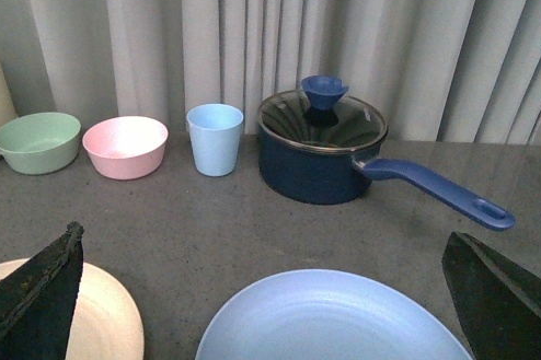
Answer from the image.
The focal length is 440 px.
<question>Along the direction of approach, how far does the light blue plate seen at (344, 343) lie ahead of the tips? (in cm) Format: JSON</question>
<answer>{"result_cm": 17}</answer>
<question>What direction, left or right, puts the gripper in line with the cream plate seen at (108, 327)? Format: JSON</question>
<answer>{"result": "left"}</answer>
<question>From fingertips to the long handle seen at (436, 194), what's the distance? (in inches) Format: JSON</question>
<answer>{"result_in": 16}</answer>
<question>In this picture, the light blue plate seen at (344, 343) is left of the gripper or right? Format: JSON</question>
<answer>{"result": "right"}</answer>
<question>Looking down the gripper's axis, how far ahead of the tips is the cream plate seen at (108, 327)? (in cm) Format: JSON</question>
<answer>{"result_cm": 17}</answer>
